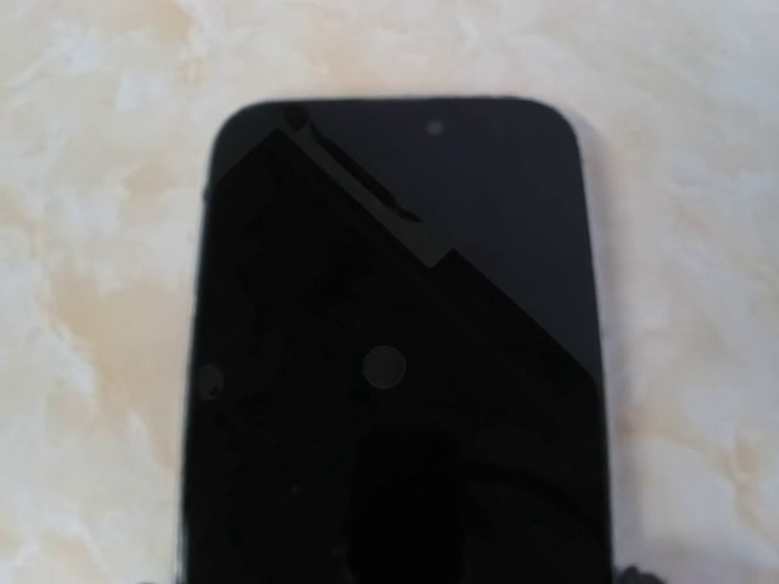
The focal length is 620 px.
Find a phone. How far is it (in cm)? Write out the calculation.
Position in the image: (396, 413)
Endpoints: (192, 341), (599, 341)
Size in pixels = 599 - 192 = 407 px
True size ~ 6.7 cm
Depth = focal length * true size / size in pixels = 620 * 6.7 / 407 = 10.2 cm
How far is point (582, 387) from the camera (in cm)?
9.7
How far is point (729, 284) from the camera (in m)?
0.114
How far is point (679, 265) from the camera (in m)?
0.116
